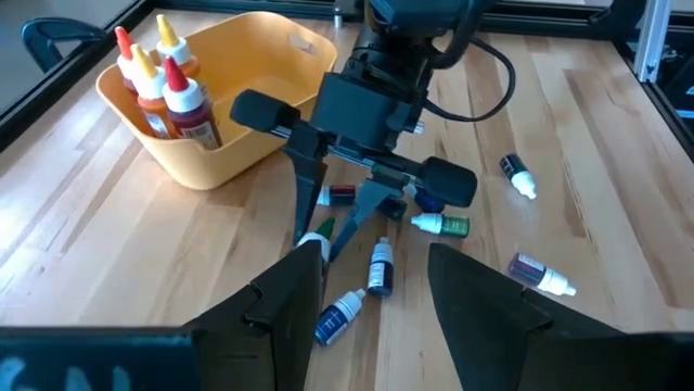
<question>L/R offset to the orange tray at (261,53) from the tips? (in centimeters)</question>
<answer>Left: 11.8 centimeters</answer>
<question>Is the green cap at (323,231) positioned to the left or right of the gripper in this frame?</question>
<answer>Left</answer>
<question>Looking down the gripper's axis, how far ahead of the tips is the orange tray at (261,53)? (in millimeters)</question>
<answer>363 millimeters</answer>
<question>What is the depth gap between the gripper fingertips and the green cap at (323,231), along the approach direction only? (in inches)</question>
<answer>6.4 inches</answer>
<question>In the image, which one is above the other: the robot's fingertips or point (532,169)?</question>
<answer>Point (532,169)</answer>
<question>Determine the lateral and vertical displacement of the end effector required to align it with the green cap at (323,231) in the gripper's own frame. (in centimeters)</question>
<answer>Left: 3.2 centimeters; down: 6.8 centimeters</answer>
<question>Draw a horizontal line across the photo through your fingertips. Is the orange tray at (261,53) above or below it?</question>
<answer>Above</answer>
